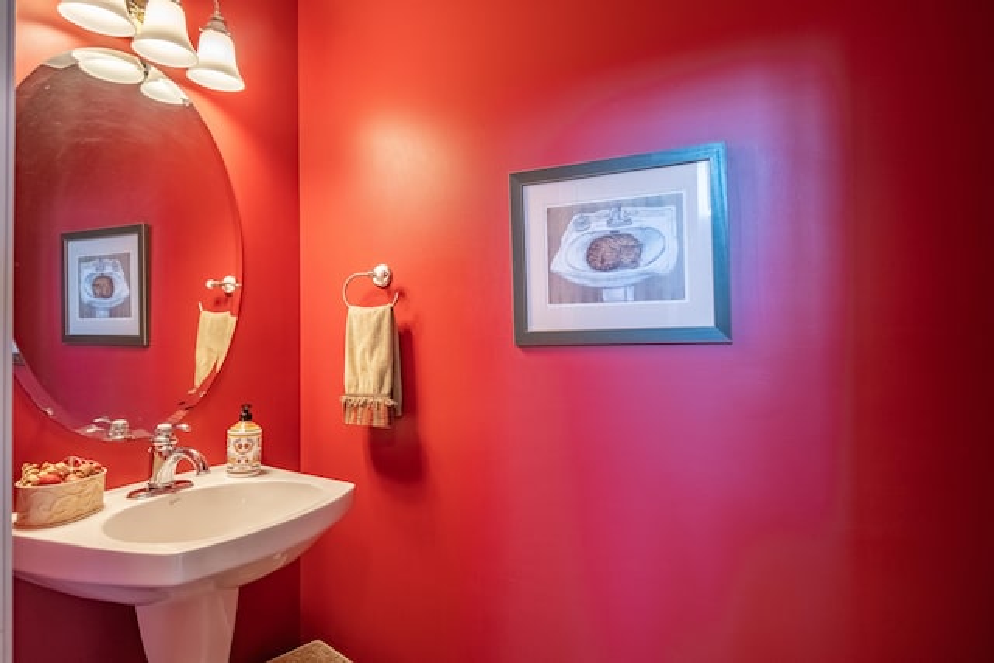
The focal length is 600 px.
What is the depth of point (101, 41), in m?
1.386
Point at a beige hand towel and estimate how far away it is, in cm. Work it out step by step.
Location: (371, 367)
Edges: (371, 308), (373, 426)
Span in the image = sqrt((373 - 371)**2 + (426 - 308)**2) = 118 px
Physical span ~ 31.3 cm
Distance = focal length * physical span / span in the image = 600 * 31.3 / 118 = 159.2 cm
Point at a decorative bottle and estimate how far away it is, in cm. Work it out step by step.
Location: (244, 446)
Edges: (243, 475), (247, 404)
Span in the image = sqrt((247 - 243)**2 + (475 - 404)**2) = 71 px
Physical span ~ 18.4 cm
Distance = focal length * physical span / span in the image = 600 * 18.4 / 71 = 155.5 cm
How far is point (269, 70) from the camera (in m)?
1.775
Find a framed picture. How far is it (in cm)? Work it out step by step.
Location: (623, 250)
Edges: (513, 274), (727, 227)
Span in the image = sqrt((727 - 513)**2 + (274 - 227)**2) = 219 px
Physical span ~ 50.6 cm
Distance = focal length * physical span / span in the image = 600 * 50.6 / 219 = 138.6 cm
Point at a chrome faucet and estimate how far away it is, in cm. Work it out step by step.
Location: (168, 463)
Edges: (151, 496), (187, 424)
Span in the image = sqrt((187 - 151)**2 + (496 - 424)**2) = 80 px
Physical span ~ 18.5 cm
Distance = focal length * physical span / span in the image = 600 * 18.5 / 80 = 138.8 cm
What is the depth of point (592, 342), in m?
1.424
